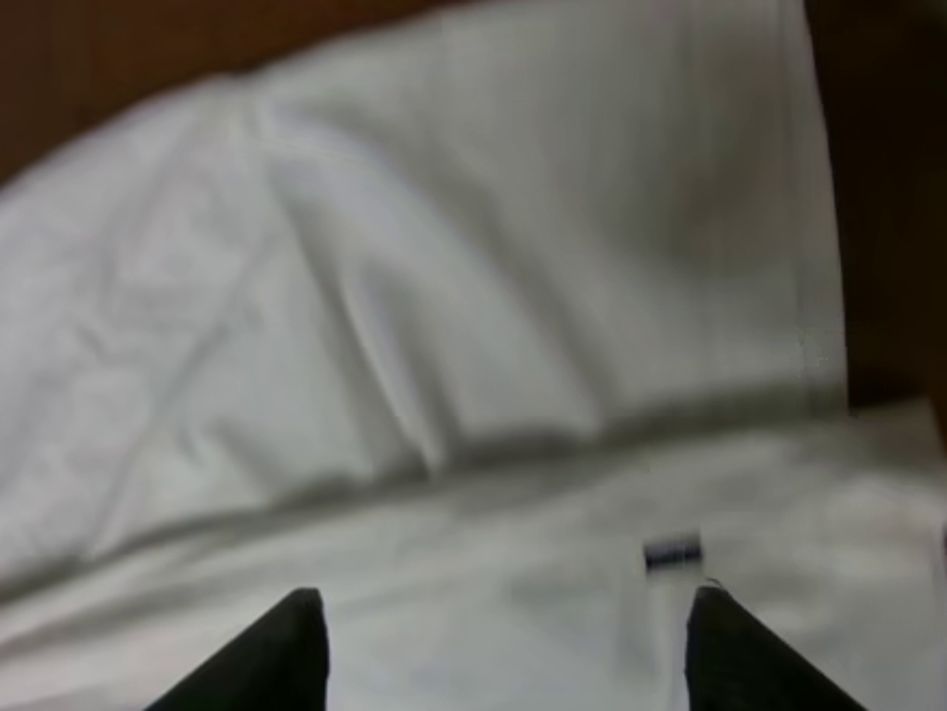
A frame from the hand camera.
Q: Is the gripper's aim off the white fabric at pixel x=440, y=250 by no more than 5 cm? Write 1 for yes and 0 for no.
A: 1
Q: How far does the hand need to go straight ahead to be even with the white fabric at pixel x=440, y=250? Give it in cm.
A: approx. 16 cm
